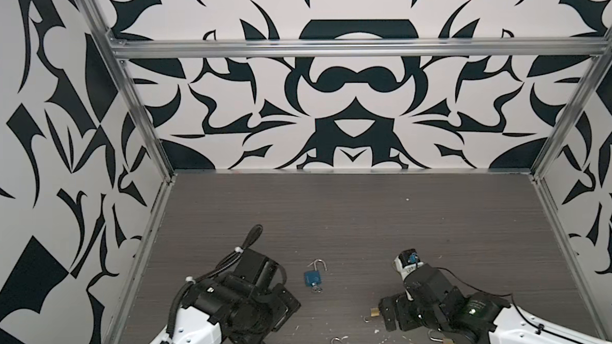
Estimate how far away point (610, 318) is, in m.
0.969
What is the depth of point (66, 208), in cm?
83.2
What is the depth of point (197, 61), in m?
0.996
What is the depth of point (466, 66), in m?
1.015
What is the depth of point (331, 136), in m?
1.181
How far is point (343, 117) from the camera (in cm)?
113.8
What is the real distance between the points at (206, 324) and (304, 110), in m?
0.751
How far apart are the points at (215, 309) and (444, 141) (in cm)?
90.8
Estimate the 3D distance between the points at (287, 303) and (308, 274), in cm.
26.2
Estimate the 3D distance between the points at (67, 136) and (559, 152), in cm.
129.8
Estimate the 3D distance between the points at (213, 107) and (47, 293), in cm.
60.9
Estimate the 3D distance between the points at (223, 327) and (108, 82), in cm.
78.2
